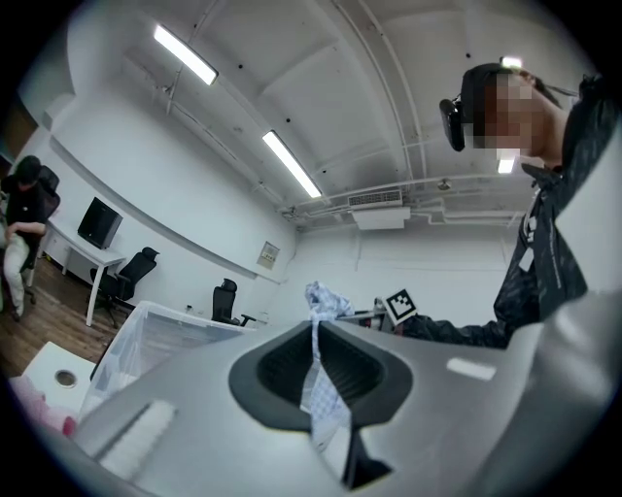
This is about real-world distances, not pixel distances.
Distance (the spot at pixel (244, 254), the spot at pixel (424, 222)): 139.9 in.
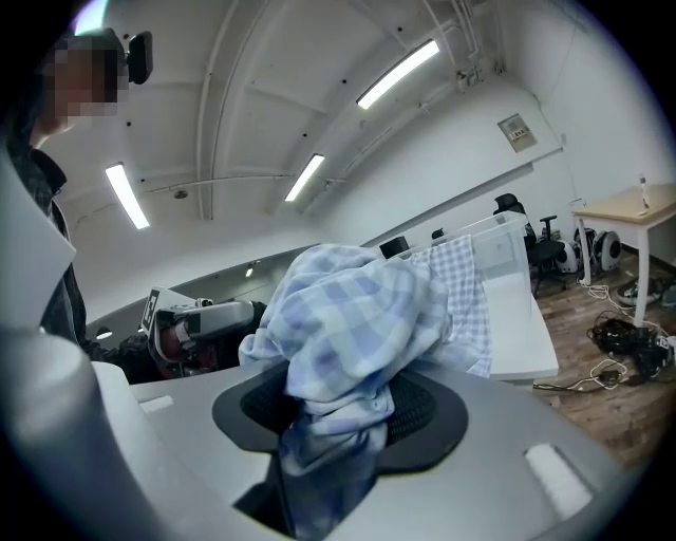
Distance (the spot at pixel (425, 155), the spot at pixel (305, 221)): 135.6 in.
